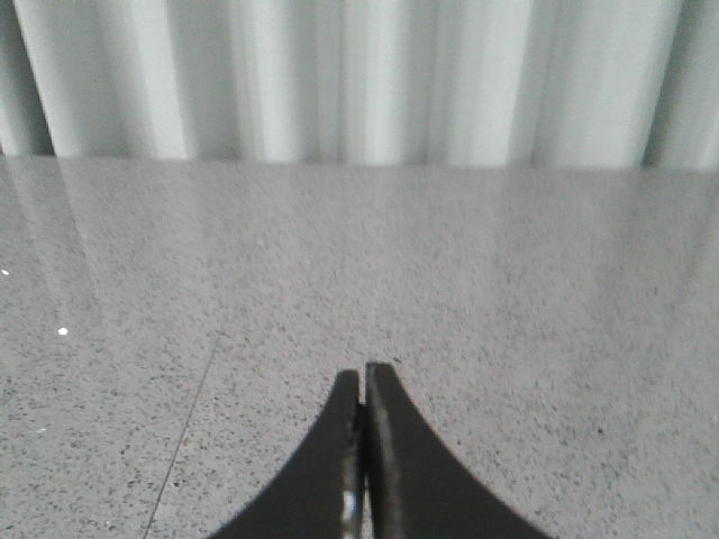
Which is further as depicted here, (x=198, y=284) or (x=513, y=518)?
(x=198, y=284)

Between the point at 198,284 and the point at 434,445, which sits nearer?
the point at 434,445

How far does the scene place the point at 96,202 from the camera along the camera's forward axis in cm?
58.3

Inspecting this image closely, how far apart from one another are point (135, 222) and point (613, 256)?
45.7 cm

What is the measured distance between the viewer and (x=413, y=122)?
0.679 metres

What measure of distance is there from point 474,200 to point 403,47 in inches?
7.45

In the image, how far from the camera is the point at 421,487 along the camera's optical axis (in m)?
0.072

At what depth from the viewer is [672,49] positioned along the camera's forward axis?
0.650 meters

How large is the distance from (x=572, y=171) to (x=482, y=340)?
395 millimetres

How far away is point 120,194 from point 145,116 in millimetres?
115

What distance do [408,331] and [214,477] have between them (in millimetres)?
169

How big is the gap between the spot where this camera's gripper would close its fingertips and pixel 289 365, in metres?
0.256

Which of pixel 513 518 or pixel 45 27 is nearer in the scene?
pixel 513 518

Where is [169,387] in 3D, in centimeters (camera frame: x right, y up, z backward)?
(-12.1, -8.1, -34.4)

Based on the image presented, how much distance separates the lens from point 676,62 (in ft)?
2.154

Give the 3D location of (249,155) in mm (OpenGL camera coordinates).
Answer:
(-144, 130, -699)

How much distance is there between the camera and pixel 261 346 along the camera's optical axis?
382 millimetres

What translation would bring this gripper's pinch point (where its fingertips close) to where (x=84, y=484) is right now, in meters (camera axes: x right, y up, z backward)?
(-0.143, -0.084, -0.165)

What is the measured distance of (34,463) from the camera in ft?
0.961

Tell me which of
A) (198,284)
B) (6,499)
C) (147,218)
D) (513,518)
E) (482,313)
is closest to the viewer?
(513,518)

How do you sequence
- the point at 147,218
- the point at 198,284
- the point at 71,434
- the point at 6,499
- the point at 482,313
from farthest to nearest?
the point at 147,218, the point at 198,284, the point at 482,313, the point at 71,434, the point at 6,499

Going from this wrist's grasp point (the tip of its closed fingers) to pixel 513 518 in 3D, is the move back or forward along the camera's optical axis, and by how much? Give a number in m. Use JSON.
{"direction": "back", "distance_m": 0.053}

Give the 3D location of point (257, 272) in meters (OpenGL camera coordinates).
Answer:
(-0.090, -0.012, -0.468)

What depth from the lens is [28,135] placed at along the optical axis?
2.212 ft

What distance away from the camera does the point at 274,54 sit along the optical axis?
622 mm

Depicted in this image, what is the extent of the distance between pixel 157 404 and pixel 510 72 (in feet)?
1.689

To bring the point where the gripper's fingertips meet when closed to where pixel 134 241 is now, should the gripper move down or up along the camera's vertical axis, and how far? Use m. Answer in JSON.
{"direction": "up", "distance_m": 0.046}
